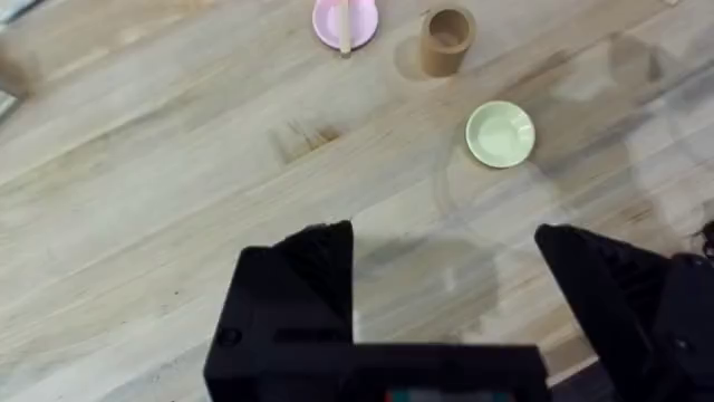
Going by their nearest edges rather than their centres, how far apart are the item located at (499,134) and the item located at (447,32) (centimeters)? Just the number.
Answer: 5.0
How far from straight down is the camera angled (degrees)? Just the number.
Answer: 8
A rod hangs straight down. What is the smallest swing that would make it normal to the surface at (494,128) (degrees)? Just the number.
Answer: 1
